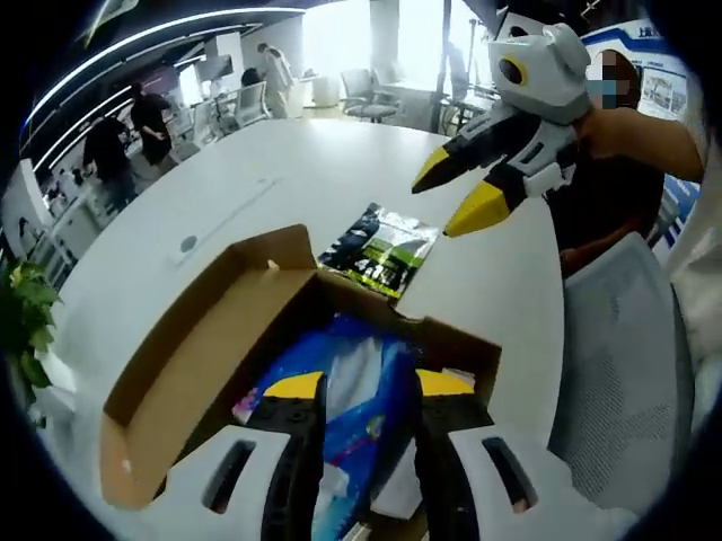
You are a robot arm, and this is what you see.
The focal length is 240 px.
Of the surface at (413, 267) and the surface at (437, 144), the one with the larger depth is the surface at (437, 144).
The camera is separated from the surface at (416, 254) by 12.4 inches.
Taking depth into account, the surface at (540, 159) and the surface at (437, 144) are 21.8 inches apart.
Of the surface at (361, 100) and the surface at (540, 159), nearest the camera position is the surface at (540, 159).
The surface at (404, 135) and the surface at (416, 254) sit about 19.6 inches from each other.
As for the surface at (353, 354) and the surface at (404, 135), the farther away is the surface at (404, 135).
